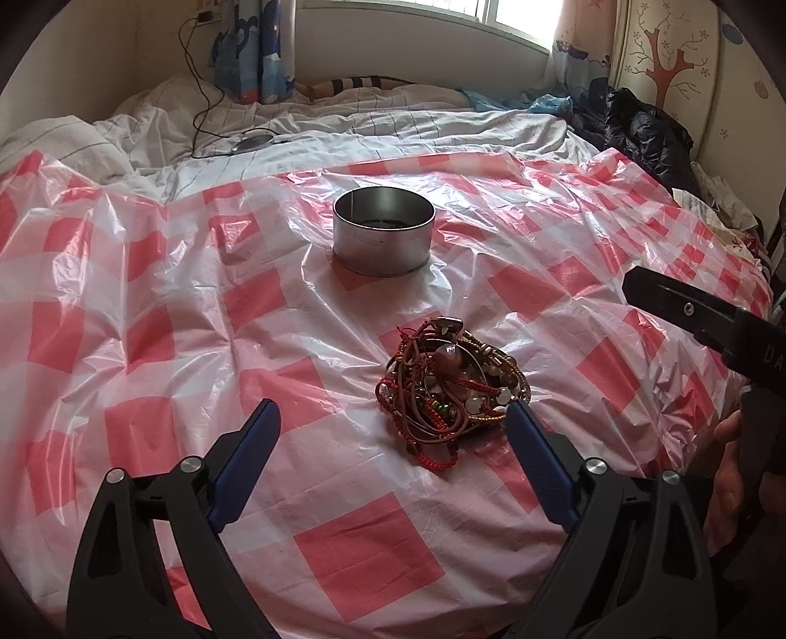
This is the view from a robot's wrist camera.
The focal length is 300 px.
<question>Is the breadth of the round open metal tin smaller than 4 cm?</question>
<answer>No.</answer>
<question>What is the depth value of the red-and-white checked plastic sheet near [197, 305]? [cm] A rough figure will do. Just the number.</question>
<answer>22</answer>
